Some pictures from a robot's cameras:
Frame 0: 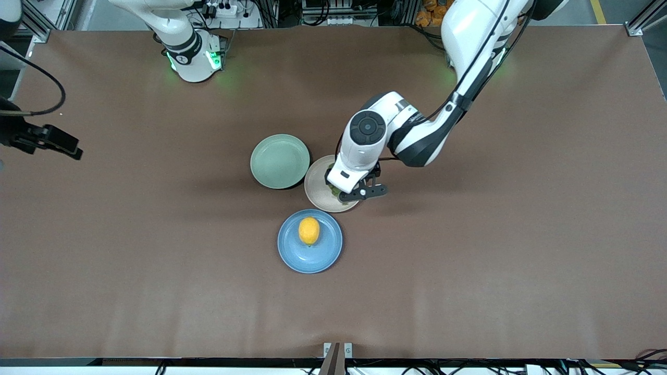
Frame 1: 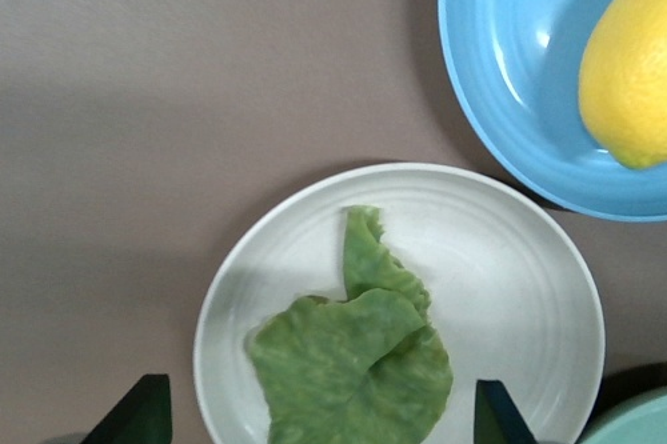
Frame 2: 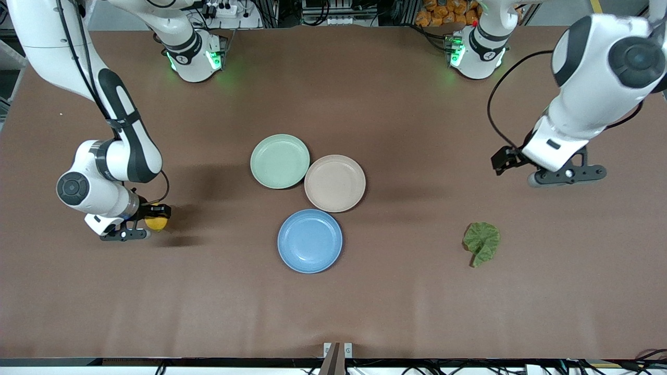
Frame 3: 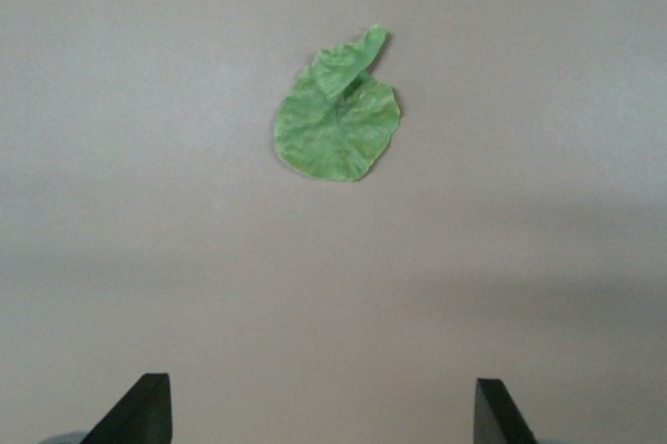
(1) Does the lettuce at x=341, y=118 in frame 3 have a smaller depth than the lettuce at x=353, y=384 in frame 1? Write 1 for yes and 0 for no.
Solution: 0
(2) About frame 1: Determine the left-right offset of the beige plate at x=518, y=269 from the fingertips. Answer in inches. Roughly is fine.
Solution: right by 4 inches
